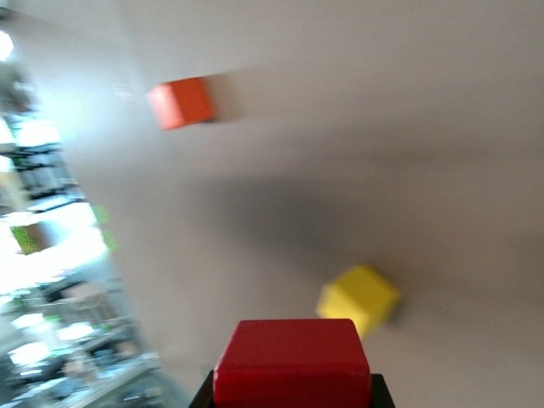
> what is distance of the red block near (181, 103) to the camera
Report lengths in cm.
48.1
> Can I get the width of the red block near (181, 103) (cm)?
4.9
